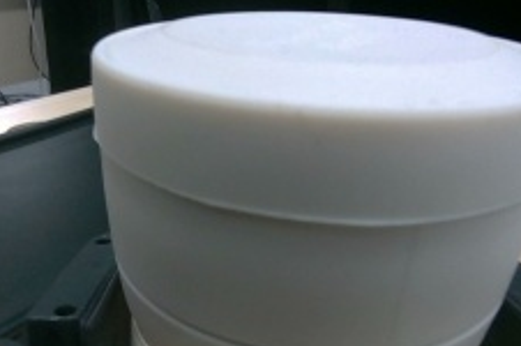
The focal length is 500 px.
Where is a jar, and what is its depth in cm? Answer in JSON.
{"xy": [333, 224], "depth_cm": 5.0}
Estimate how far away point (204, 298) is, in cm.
5.7
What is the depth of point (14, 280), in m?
0.229
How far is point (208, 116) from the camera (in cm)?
4.7
